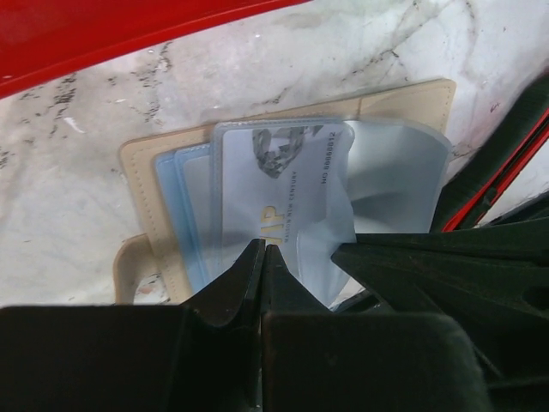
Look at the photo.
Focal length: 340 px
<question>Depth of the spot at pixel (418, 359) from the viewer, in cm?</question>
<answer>3.0 centimeters</answer>
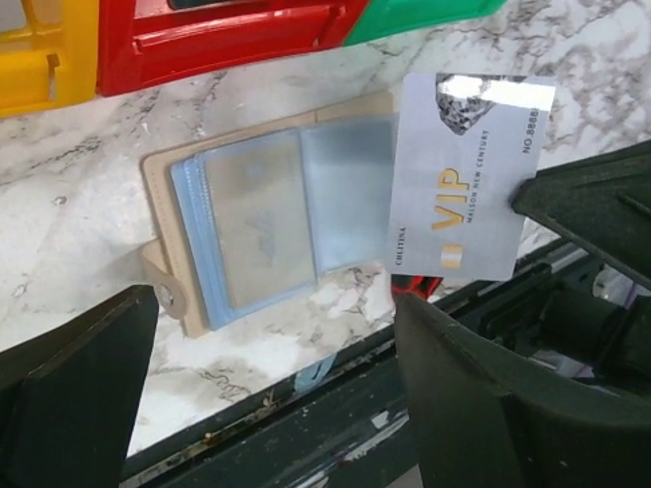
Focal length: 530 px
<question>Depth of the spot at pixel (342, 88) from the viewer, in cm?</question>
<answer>30.5 centimeters</answer>
